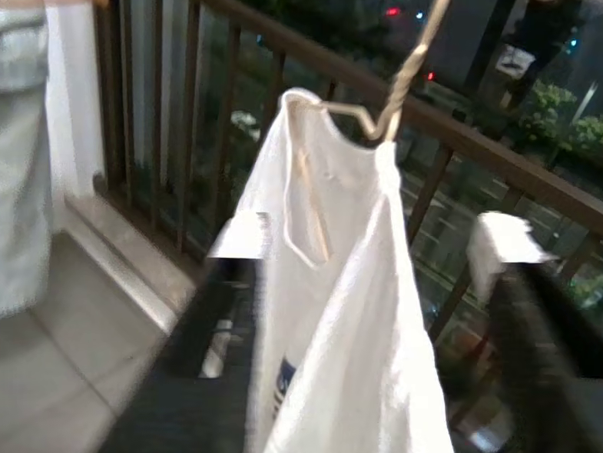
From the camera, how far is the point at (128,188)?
161.6 cm
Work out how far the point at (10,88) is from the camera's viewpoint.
86.2 cm
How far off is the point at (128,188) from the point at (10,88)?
76.5 cm
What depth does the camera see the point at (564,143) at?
66.7 cm
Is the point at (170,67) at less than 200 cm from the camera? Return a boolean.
true
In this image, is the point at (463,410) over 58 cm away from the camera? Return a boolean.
true
